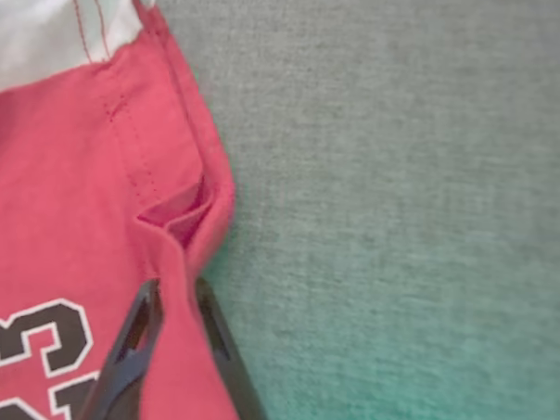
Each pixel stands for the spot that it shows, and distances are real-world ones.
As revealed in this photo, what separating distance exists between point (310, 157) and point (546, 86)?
0.181ft

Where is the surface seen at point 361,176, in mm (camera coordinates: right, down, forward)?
(17, -7, 108)

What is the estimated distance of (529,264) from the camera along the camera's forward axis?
10.0 centimetres

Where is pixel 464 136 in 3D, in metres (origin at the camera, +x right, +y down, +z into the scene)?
(0.039, -0.015, 0.113)

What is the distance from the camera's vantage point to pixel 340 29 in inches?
5.05

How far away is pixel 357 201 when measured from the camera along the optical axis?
0.105m

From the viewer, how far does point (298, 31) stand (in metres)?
0.127

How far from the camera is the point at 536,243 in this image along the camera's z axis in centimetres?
10.2

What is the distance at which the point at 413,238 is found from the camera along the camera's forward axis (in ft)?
0.333

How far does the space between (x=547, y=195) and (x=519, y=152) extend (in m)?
0.011

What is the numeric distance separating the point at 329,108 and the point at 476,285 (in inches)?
1.98

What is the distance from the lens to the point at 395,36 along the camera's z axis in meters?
0.127

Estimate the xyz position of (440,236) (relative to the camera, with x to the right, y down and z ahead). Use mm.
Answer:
(32, 6, 102)

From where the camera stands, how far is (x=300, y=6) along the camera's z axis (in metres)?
0.132

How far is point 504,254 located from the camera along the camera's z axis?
101 mm
